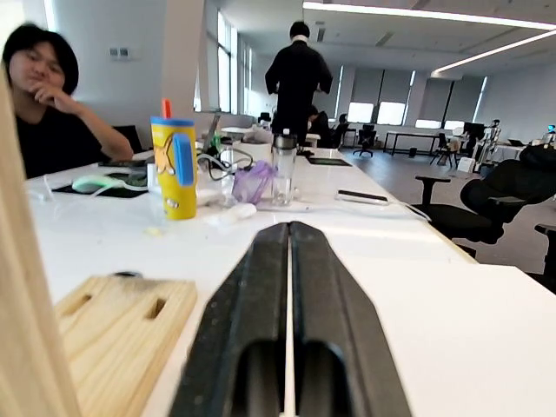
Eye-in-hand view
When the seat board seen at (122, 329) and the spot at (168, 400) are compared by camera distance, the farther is the seat board seen at (122, 329).
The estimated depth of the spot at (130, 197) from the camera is 71 cm.
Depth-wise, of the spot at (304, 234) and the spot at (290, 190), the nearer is the spot at (304, 234).
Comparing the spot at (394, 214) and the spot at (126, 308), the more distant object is the spot at (394, 214).
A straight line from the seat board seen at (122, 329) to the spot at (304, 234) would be 25 cm long.
